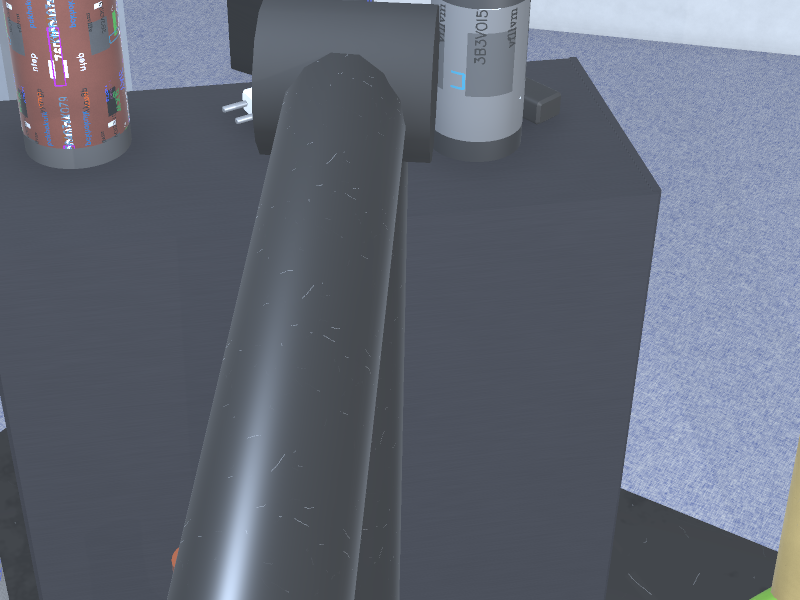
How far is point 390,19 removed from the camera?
0.707m

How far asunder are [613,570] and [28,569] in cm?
53.3

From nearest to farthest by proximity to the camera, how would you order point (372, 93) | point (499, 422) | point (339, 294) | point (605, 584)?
point (339, 294) → point (372, 93) → point (499, 422) → point (605, 584)

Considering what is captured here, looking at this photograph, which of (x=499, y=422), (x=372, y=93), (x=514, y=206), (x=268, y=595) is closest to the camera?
(x=268, y=595)

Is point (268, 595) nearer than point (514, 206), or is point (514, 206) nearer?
point (268, 595)

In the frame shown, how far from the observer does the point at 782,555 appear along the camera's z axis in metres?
1.021

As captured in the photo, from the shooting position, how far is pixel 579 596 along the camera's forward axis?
1.129 metres

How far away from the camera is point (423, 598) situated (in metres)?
1.096

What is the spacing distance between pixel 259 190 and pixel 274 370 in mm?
404

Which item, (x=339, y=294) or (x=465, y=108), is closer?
(x=339, y=294)

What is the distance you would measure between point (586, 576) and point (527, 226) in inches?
13.19

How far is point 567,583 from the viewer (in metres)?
1.117

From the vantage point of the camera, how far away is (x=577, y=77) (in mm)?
1049

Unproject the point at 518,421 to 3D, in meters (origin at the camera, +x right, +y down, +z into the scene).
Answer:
(0.083, 0.085, 1.009)

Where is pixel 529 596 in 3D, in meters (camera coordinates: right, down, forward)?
(0.100, 0.229, 1.118)

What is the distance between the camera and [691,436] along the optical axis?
279.3 centimetres

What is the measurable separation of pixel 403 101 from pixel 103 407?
1.133 ft

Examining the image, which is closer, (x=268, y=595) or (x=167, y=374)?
(x=268, y=595)

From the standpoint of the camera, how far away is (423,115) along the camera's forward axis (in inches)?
27.65

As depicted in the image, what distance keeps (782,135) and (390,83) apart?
10.630 ft

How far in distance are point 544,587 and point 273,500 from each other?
0.673 m

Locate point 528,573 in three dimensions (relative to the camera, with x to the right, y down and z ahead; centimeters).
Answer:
(9.8, 20.8, 110.2)

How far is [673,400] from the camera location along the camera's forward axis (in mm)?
2881
